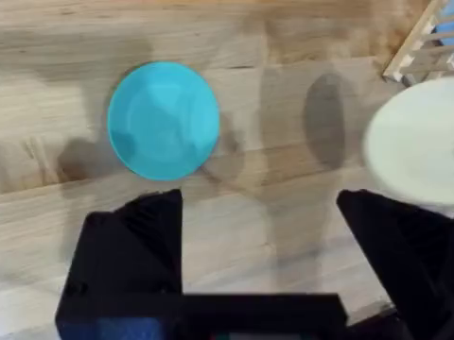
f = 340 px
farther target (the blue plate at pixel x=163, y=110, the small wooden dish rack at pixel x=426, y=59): The small wooden dish rack.
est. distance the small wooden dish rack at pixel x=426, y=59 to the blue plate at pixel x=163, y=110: 37 cm.
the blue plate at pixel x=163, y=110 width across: 11 cm.
